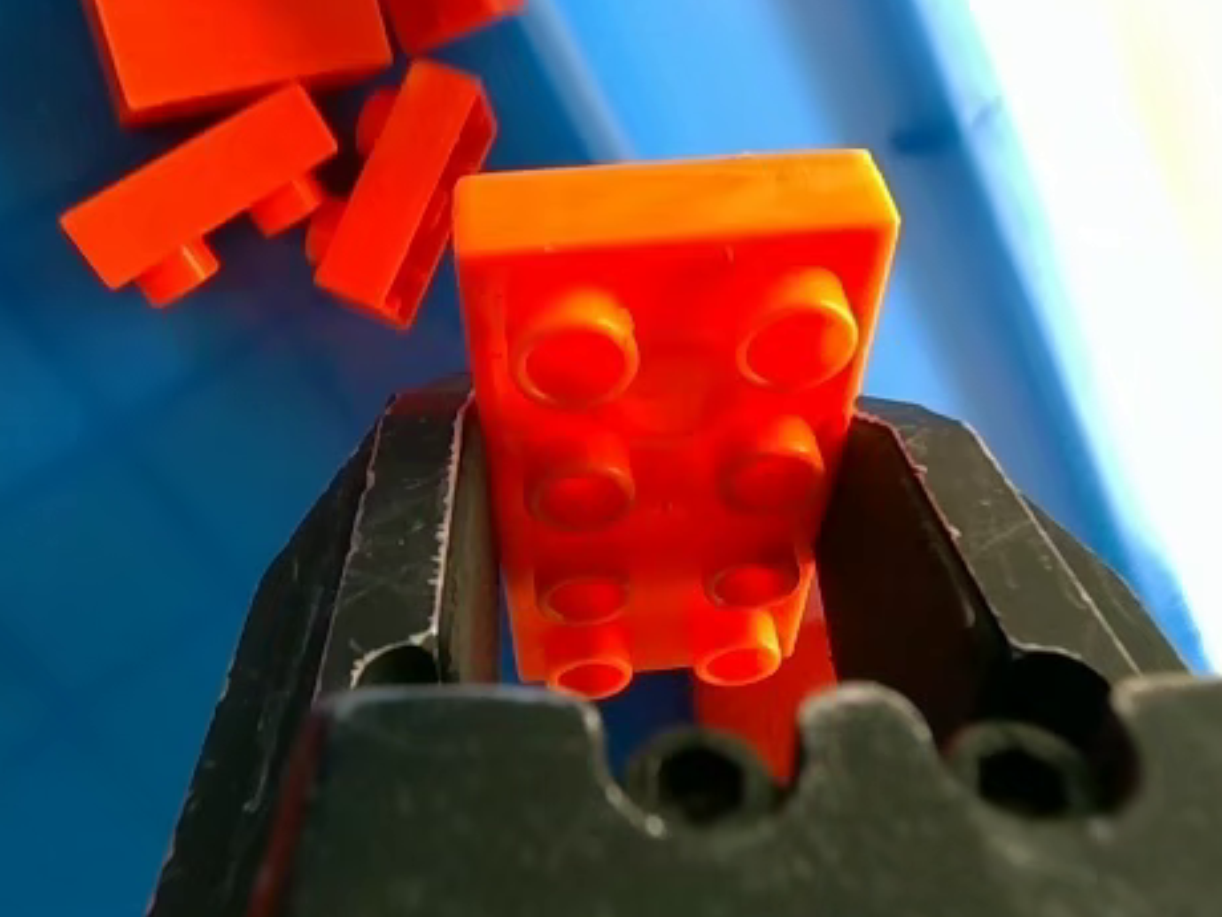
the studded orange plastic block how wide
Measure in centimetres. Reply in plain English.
The real width of the studded orange plastic block is roughly 2.9 cm.
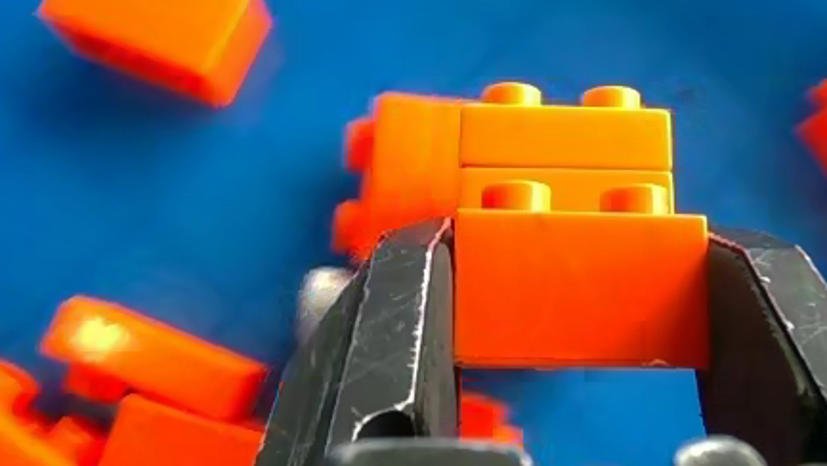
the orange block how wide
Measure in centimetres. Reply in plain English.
The real width of the orange block is roughly 1.9 cm.
